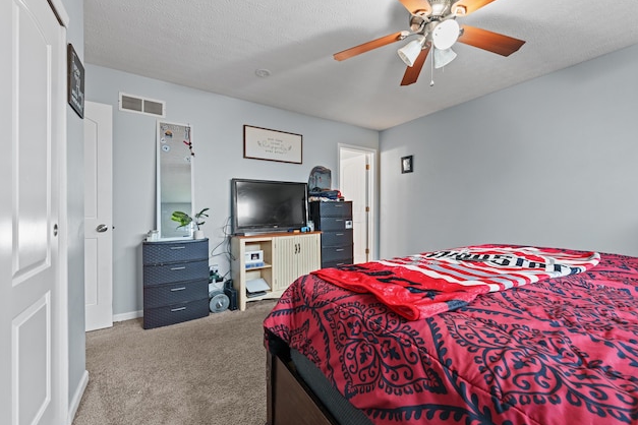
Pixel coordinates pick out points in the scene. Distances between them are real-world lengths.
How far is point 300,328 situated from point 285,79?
2636 millimetres

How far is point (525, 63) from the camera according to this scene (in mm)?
2554

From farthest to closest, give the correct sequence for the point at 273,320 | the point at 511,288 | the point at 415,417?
the point at 273,320 → the point at 511,288 → the point at 415,417

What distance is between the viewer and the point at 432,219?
12.7ft

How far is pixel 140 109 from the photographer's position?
9.33 ft

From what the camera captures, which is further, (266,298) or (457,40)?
(266,298)

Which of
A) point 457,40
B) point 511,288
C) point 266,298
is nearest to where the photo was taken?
point 511,288

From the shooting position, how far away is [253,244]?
341 centimetres

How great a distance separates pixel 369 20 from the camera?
78.9 inches

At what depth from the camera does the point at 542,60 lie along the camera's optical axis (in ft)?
8.19

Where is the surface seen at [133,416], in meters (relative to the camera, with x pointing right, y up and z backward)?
(-0.99, -1.09, -1.47)

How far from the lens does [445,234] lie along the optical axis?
3723 millimetres

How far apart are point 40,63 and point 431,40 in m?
2.09

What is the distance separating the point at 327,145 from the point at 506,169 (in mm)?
2348

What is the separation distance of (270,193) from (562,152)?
10.4ft

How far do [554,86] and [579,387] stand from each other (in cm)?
335

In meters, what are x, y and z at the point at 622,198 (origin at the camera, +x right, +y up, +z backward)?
(2.60, 0.12, -2.31)

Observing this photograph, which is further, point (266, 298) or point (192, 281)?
point (266, 298)

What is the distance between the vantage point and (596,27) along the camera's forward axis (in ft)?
6.70

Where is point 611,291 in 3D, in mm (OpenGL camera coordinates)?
(1075, -290, -990)

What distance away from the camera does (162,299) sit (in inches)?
102

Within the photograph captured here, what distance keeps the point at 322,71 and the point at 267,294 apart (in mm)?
2518

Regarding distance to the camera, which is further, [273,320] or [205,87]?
[205,87]
